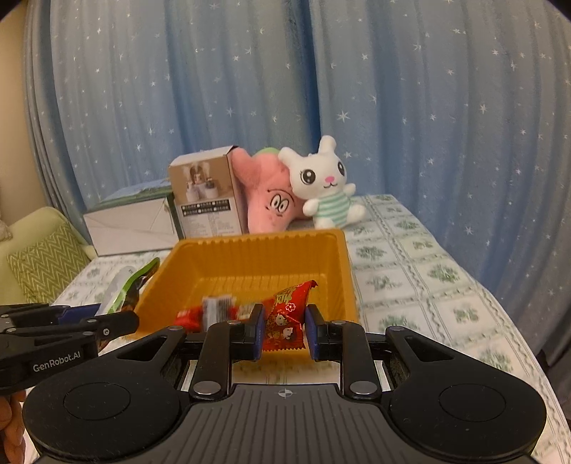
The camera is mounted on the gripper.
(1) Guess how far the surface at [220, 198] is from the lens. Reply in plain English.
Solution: The estimated depth of the surface at [220, 198] from the camera is 0.526 meters.
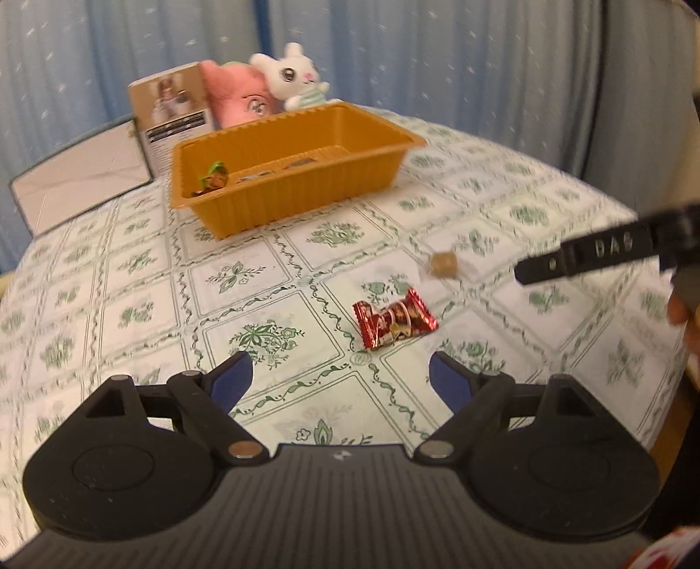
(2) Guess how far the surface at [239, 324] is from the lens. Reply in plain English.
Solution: The estimated depth of the surface at [239, 324] from the camera is 0.236 meters.
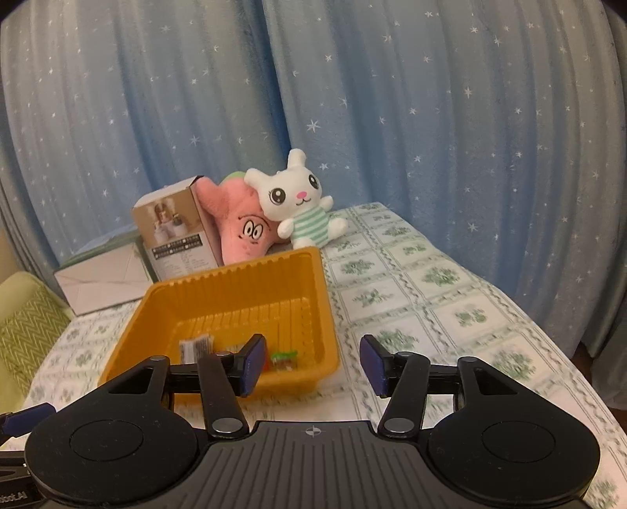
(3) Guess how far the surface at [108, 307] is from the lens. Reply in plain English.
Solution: The estimated depth of the surface at [108, 307] from the camera is 0.532 meters.
